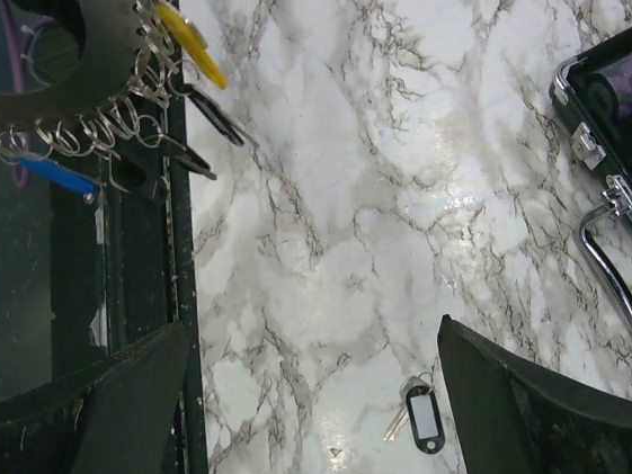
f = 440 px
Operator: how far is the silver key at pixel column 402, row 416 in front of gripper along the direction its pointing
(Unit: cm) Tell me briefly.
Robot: Still 4.8 centimeters.
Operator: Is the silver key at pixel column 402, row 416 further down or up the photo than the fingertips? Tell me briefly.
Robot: In the photo, the silver key at pixel column 402, row 416 appears further down.
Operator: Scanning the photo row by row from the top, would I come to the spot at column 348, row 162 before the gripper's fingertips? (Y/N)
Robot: Y.
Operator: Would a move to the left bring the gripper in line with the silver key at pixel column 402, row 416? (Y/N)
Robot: N
